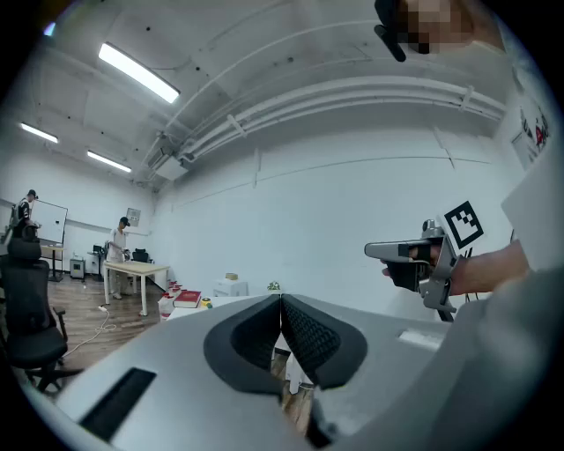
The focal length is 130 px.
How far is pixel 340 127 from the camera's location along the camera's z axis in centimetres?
142.8

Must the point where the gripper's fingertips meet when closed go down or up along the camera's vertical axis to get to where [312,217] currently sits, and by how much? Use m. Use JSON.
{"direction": "up", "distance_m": 0.151}

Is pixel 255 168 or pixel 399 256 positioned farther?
pixel 255 168

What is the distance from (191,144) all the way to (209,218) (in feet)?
4.33

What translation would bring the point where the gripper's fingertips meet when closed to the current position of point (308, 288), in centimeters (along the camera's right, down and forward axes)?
(27.3, 57.3, 114.3)

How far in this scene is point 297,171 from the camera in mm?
1557

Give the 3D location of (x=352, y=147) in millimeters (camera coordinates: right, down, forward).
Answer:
(846, -928, 1319)

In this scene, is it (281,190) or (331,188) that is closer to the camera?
(331,188)

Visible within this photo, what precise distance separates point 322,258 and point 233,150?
2381 millimetres

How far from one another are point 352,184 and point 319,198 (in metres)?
0.38

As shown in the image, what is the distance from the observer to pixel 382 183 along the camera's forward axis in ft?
3.69

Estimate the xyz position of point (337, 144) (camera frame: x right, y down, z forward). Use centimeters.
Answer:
(69.6, -99.6, 140.4)

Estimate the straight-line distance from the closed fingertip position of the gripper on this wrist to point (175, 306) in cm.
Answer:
109.6

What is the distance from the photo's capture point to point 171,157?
2042 mm

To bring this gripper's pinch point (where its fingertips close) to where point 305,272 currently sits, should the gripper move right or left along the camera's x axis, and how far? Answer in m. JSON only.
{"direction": "right", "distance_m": 0.241}

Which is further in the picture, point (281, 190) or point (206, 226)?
point (206, 226)

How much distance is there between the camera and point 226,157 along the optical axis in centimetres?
228.3

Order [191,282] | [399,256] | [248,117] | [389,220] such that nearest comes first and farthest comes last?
[399,256], [389,220], [248,117], [191,282]

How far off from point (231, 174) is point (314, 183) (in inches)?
55.79

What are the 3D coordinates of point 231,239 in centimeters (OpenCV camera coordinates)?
(-69.3, 18.0, 179.5)

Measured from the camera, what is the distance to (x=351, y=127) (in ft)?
4.49

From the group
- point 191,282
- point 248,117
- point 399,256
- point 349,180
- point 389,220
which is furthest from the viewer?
point 191,282

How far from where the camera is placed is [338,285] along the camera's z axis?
114.3cm

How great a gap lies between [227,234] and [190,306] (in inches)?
46.22

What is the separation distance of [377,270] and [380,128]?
5.495 feet

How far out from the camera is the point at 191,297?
87.5 centimetres

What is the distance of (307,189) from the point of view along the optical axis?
1.46 m
